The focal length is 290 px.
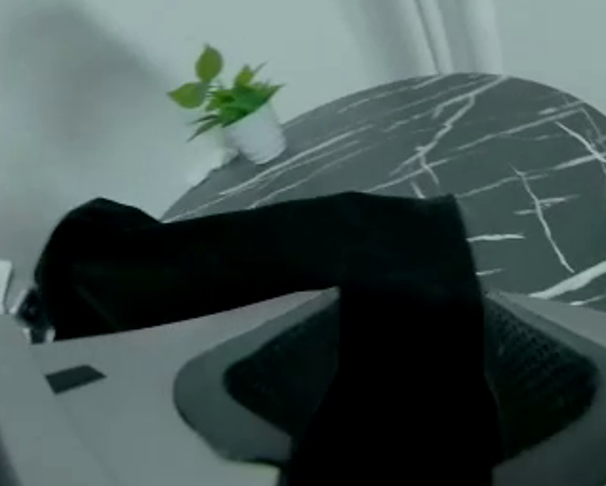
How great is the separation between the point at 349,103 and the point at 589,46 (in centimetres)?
67.3

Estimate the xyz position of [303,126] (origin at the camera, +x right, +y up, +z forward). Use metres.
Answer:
(-0.007, 0.246, 0.601)

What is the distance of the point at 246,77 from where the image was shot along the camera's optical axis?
0.466 meters

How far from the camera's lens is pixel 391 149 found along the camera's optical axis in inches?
14.14

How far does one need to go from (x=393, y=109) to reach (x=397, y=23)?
37.3 centimetres

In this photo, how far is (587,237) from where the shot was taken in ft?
0.459

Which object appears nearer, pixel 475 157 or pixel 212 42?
pixel 475 157

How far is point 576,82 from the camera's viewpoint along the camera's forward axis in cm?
45.9

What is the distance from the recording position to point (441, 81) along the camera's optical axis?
433 mm

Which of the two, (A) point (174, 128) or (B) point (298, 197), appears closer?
(B) point (298, 197)

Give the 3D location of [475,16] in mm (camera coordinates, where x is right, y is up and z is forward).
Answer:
(361, 505, 430)

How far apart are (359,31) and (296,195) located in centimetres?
79.8

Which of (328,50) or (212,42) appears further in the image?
(328,50)

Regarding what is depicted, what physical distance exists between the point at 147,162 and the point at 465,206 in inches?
25.19

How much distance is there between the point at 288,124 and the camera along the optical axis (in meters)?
0.666

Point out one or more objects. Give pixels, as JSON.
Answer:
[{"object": "bag", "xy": [391, 324]}]

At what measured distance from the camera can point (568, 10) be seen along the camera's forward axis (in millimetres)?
339

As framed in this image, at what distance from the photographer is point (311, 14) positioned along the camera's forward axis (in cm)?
70.9
